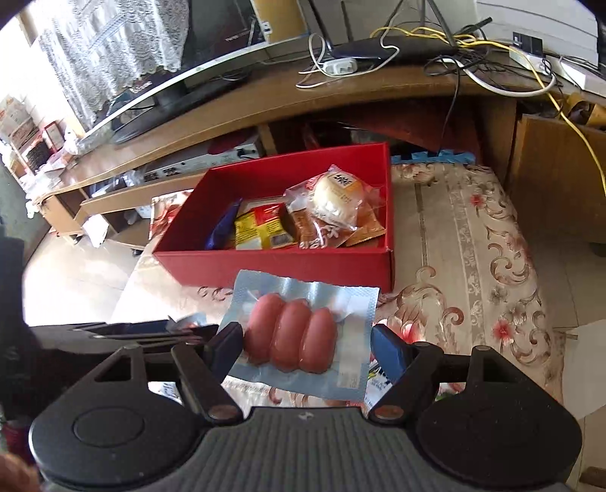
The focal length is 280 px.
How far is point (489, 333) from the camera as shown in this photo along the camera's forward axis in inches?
8.56

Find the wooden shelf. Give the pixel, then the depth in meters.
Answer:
[235, 106], 0.428 meters

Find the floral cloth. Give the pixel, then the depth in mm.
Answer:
[473,234], 285 mm

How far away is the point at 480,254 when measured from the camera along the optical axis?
0.877 ft

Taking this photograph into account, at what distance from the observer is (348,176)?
314 mm

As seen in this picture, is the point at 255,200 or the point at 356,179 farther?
the point at 255,200

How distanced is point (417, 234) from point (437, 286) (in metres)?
0.073

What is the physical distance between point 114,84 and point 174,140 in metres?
0.449

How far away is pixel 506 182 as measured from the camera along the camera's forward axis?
413 millimetres

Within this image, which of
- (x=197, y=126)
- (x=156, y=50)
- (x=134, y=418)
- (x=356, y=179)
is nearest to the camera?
(x=134, y=418)

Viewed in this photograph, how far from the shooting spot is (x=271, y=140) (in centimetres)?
43.1

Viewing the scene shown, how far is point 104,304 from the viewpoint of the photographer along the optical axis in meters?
0.847

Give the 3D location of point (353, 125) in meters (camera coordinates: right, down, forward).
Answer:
(0.080, -0.230, 0.430)

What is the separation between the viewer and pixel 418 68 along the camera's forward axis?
1.125 feet

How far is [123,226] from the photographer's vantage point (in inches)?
32.64

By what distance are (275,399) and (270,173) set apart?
0.309 metres

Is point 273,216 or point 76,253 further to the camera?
point 76,253

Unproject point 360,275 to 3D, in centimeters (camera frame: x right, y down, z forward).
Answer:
(5.1, 1.2, 26.0)

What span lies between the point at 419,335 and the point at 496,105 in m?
0.424

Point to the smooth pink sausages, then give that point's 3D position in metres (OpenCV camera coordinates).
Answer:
[292,337], at (-0.006, 0.036, 0.132)

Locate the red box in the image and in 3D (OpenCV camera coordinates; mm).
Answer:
(273,264), at (-31, 2, 275)
